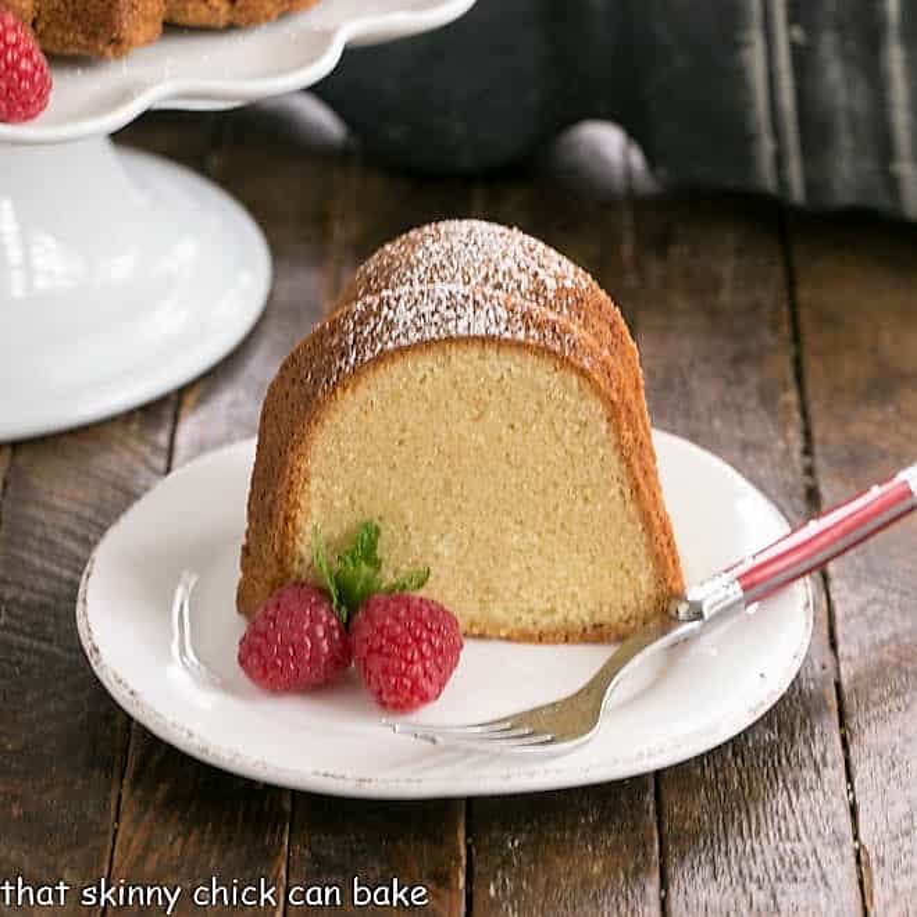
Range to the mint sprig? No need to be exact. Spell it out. six hundred twenty-seven millimetres
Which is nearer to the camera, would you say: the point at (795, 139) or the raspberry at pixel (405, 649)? the raspberry at pixel (405, 649)
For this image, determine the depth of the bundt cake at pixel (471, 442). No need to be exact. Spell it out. six hundred thirty-five millimetres
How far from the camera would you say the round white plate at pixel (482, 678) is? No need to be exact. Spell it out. six hundred thirty-one millimetres
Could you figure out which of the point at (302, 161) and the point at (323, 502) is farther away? the point at (302, 161)
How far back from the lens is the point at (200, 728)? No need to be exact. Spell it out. six hundred two millimetres
